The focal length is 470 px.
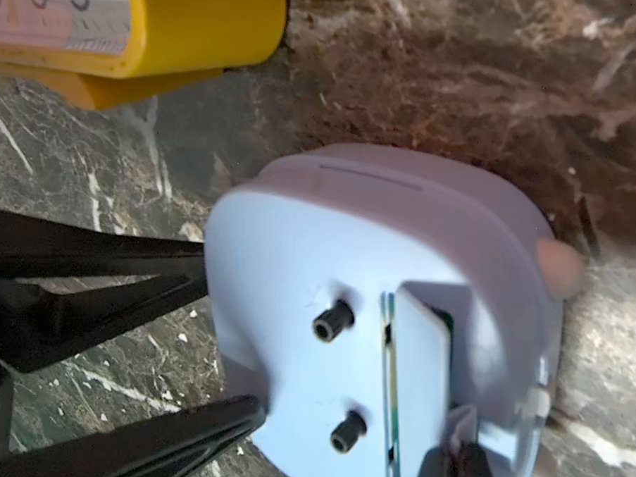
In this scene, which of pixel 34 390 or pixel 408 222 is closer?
pixel 408 222

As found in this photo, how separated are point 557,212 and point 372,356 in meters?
0.05

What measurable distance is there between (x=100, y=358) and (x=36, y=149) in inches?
4.68

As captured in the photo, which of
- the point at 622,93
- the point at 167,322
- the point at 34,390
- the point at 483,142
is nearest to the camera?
the point at 622,93

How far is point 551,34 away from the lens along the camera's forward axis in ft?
0.30

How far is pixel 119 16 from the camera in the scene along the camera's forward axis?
0.14 meters

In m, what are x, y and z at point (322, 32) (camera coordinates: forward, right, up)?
(0.134, 0.002, 0.054)

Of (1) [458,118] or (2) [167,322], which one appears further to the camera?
(2) [167,322]

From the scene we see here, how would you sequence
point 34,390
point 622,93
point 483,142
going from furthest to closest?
point 34,390 → point 483,142 → point 622,93

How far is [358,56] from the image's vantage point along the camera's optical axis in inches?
5.06

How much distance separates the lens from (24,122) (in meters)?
0.28

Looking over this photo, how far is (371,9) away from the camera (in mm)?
121

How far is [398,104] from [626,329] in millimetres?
80

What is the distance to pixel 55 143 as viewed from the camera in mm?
264

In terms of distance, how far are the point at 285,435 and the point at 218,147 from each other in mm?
95

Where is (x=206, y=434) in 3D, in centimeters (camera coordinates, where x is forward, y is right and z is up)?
(13.4, -2.5, -4.5)

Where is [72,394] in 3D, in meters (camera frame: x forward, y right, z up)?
(0.385, -0.155, -0.095)

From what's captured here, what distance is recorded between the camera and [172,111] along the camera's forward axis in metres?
0.19

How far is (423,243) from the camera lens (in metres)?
0.09

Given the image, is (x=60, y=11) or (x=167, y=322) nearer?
(x=60, y=11)

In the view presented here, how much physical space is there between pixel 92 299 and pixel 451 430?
0.443 feet

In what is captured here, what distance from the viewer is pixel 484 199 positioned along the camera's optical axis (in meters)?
0.10

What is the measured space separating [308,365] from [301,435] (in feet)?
0.08
